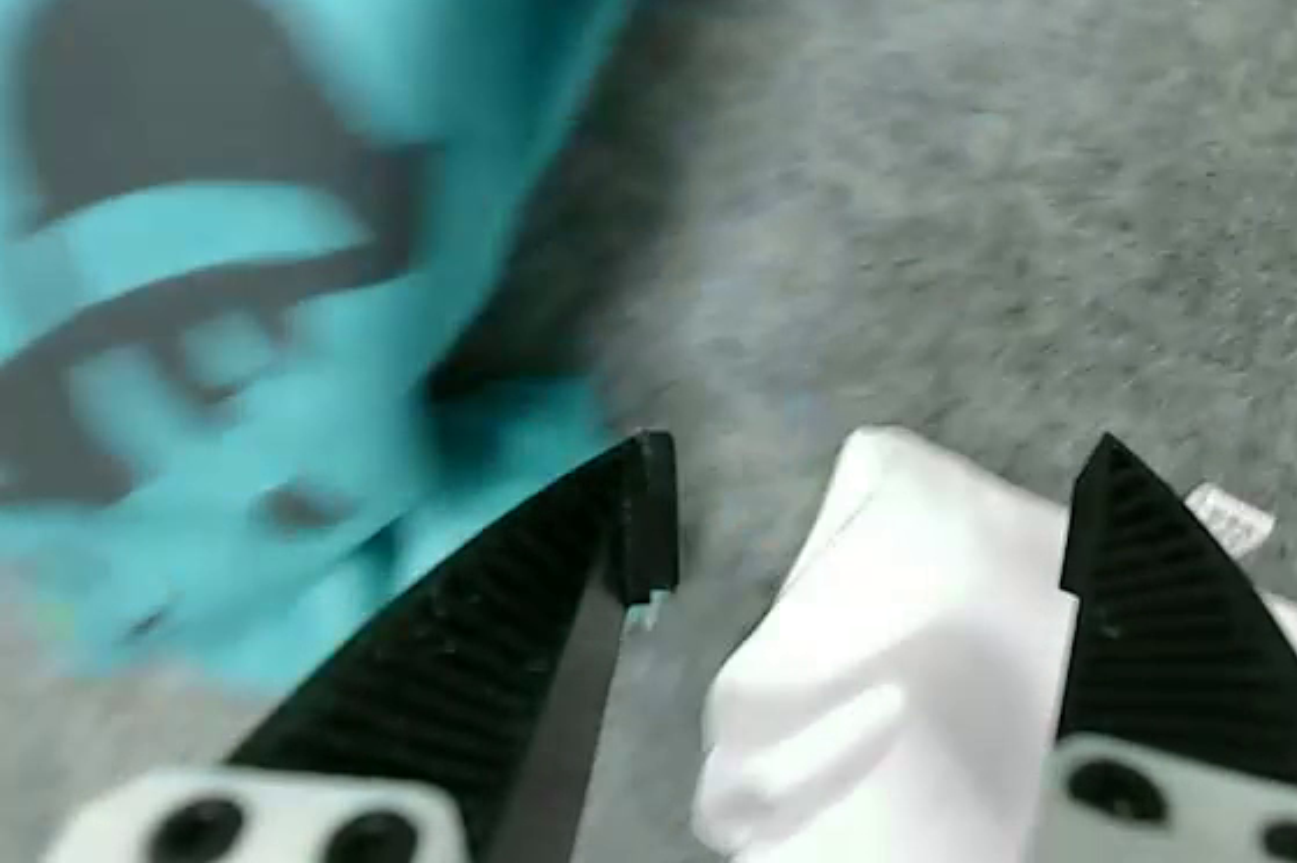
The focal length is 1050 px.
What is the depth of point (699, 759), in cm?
18.5
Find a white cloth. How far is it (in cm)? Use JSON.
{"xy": [878, 722], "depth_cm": 18.0}
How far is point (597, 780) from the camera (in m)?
0.185
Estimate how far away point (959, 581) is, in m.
0.177
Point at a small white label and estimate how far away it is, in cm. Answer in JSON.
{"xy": [1235, 520], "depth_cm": 17.8}
